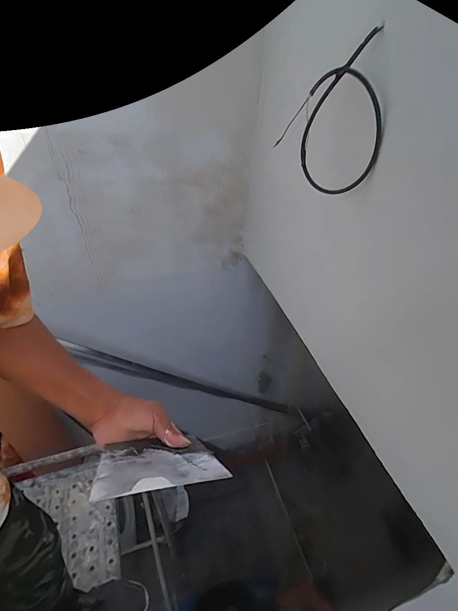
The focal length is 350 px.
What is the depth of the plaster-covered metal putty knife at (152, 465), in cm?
41.7
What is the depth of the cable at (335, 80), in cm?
74.7
